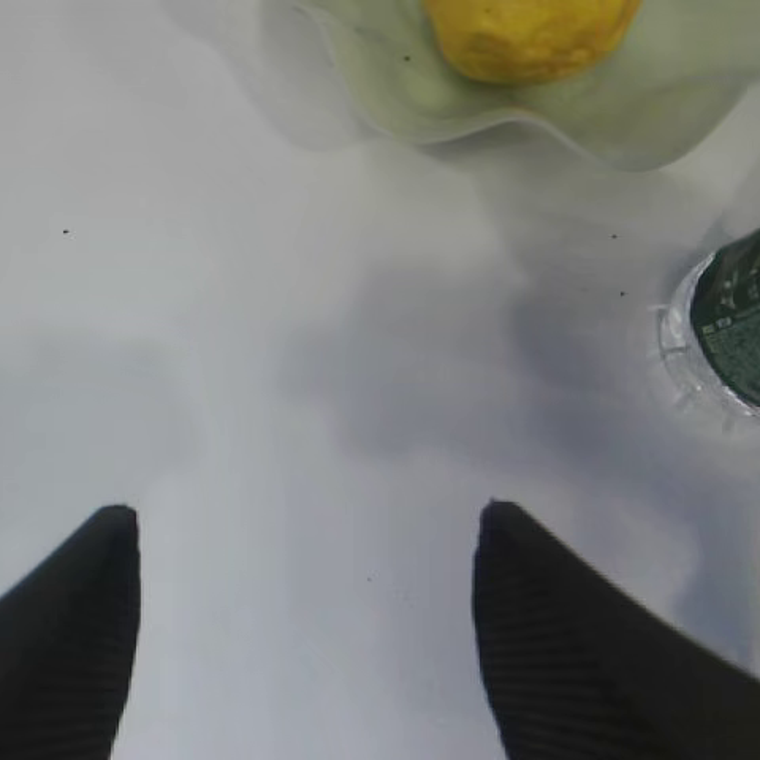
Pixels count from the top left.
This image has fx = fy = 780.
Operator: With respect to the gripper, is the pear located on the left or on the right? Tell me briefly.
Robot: Hmm, right.
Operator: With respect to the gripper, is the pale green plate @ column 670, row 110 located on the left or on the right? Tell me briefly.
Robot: Hmm, right.
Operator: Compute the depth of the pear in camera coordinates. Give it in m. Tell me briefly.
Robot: It's about 0.248 m away.
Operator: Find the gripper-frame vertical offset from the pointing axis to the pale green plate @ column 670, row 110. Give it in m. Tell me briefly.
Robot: It's 0.056 m up.
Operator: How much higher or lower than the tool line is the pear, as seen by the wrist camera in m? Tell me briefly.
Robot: 0.079 m up in the wrist view.
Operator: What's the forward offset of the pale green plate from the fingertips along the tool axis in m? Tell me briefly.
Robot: Still 0.160 m.
